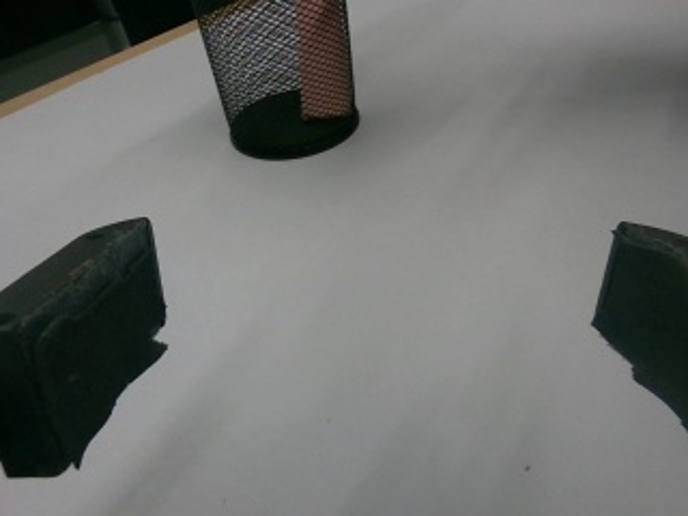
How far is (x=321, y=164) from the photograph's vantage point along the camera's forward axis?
10.43 inches

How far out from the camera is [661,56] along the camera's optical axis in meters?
0.325

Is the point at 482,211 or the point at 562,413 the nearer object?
the point at 562,413

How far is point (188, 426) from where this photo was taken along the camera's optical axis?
15.1cm

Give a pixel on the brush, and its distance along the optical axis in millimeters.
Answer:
[323, 54], 248 millimeters

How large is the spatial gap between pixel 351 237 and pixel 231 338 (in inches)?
2.82

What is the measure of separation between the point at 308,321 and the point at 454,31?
0.334m

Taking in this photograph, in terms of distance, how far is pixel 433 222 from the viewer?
21.6 centimetres

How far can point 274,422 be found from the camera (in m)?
0.149

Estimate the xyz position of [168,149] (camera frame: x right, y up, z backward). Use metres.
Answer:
(-0.113, 0.070, -0.300)

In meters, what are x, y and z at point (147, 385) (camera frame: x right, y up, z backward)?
(-0.070, -0.045, -0.165)

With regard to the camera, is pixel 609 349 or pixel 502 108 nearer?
pixel 609 349

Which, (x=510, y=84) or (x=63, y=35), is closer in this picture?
(x=510, y=84)

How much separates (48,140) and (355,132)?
8.83 inches

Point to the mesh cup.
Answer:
(282, 74)

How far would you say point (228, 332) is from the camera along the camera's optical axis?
0.180 metres

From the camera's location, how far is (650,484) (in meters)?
0.123

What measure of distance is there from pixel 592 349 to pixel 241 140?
215 millimetres

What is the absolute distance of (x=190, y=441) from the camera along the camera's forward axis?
0.147 m
